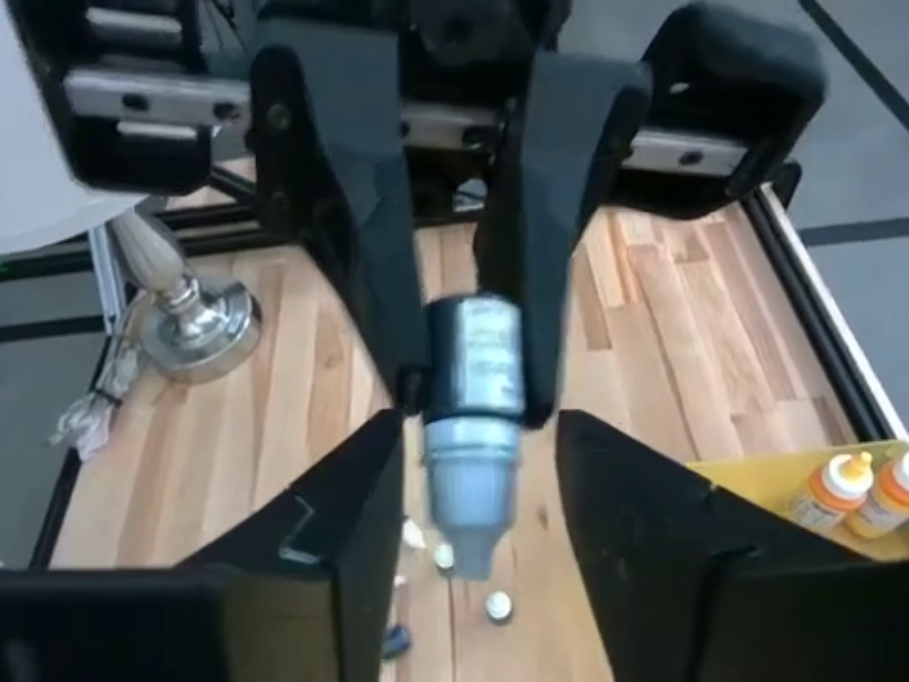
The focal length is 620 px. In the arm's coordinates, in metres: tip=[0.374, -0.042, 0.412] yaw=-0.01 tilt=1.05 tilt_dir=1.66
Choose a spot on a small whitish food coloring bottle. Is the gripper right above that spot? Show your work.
Small whitish food coloring bottle: at (839, 484)
Going straight down, the gripper lands at: (492, 441)
Gap right in the image ≈ 0.214 m
Gap up in the image ≈ 0.128 m (measured in the arm's xy plane; from this camera angle, the point appears below the landing spot)
Image right, in the arm's axes = (cos(yaw), sin(yaw)) = (cos(-0.01), sin(-0.01)) = (1.000, -0.010)
Image up, in the arm's axes = (-sin(yaw), cos(yaw)) = (0.010, 1.000)
Move = gap right × image right + gap up × image up = 0.214 × (1.000, -0.010) + 0.128 × (0.010, 1.000) = (0.215, 0.126) m
New position = tip + move = (0.374, -0.042) + (0.215, 0.126) = (0.589, 0.084) m
Length of the move = √(0.215² + 0.126²) = 0.249 m
Lined up (within 0.02 m)? 0.249 ≥ 0.02, so no
